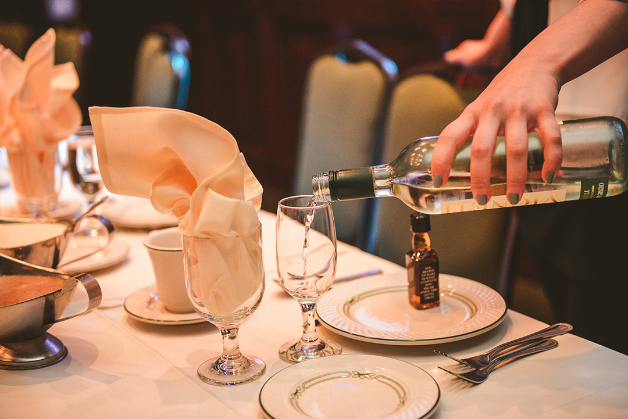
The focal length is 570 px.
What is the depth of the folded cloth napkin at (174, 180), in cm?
64.4
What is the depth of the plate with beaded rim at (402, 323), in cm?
83.3
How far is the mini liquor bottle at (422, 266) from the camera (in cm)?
84.4
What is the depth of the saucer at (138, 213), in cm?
130.7
